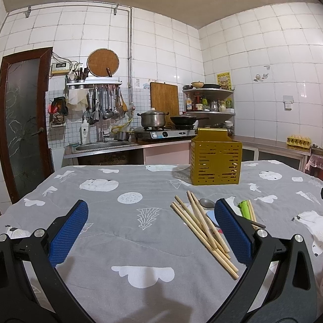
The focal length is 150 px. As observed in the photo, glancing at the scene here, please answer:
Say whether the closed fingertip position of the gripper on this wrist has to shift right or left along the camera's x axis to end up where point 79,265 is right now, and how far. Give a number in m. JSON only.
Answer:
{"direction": "left", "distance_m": 0.101}

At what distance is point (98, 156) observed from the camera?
1.102 meters

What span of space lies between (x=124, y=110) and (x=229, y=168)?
4.618 feet

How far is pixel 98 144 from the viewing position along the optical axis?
133.6cm

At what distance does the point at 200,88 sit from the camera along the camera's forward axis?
6.153ft

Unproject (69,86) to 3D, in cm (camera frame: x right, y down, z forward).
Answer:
(-88.3, -73.1, 116.2)

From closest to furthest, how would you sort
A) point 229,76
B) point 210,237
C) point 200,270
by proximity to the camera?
point 200,270 → point 210,237 → point 229,76

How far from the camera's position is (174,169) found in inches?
22.41

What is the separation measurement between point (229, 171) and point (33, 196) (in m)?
0.572

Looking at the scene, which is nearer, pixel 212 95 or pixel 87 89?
pixel 87 89

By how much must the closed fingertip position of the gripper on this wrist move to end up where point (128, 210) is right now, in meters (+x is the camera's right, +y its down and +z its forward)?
(-0.060, 0.074, 0.181)

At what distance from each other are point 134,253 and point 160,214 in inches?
4.70

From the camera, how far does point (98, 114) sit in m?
1.402

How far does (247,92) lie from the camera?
1.712 m

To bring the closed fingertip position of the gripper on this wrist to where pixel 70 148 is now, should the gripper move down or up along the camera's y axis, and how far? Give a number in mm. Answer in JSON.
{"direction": "up", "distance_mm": 141}

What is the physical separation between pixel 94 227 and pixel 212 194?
0.294 m

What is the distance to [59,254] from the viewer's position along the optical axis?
58mm

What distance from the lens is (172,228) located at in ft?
0.844

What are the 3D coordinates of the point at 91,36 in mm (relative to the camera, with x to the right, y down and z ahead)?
(-770, -1446, 1194)

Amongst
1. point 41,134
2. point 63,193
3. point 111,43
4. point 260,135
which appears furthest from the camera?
point 260,135

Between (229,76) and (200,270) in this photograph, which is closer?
(200,270)

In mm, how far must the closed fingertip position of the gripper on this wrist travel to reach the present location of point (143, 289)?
121

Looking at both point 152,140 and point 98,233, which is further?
point 152,140

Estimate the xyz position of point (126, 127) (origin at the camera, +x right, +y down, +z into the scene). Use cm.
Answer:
(-38.6, -37.8, 166.7)

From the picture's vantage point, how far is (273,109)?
1463 mm

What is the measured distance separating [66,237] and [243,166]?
0.651 metres

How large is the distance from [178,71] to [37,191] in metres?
2.222
